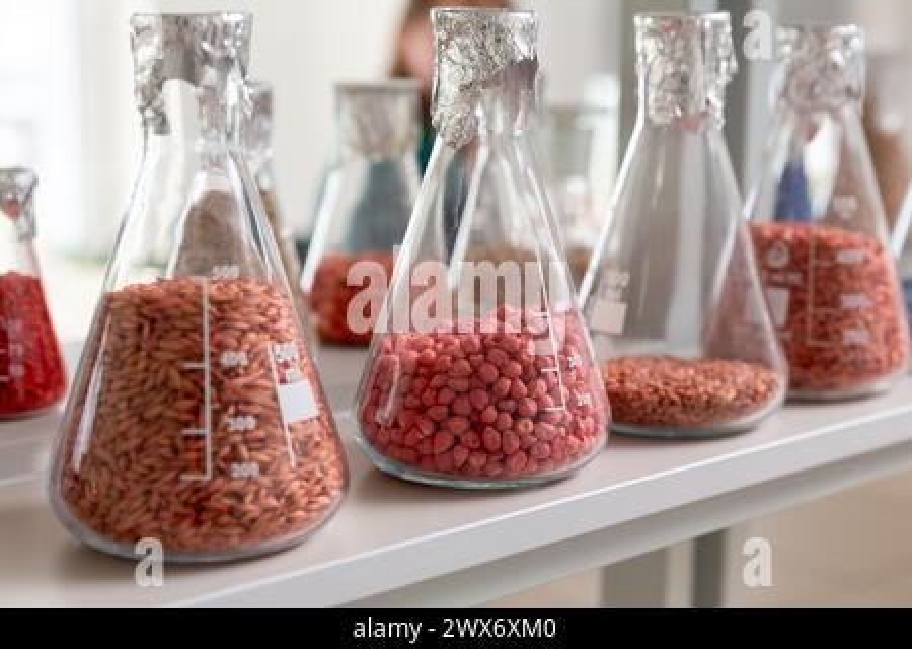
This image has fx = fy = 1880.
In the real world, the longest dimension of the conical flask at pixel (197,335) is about 18.7 centimetres.
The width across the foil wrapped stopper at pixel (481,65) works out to 4.3 centimetres.
